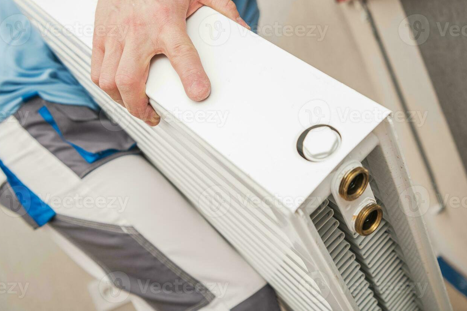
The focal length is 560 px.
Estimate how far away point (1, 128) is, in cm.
71.6
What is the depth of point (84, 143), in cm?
71.2
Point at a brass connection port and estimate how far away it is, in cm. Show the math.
Position in the image: (368, 219)
Edge pixels: (359, 233), (377, 205)
Size in the image = √((377 − 359)² + (233 − 205)²) = 33 px
Physical size ≈ 2.9 cm
Distance from the camera = focal length × physical size ÷ size in the image = 560 × 2.9 ÷ 33 = 49.2 cm
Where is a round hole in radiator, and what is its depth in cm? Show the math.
Position in the image: (318, 142)
Edge pixels: (296, 150), (339, 134)
Size in the image = √((339 − 296)² + (150 − 134)²) = 46 px
Physical size ≈ 3.6 cm
Distance from the camera = focal length × physical size ÷ size in the image = 560 × 3.6 ÷ 46 = 43.8 cm
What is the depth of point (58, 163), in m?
0.711
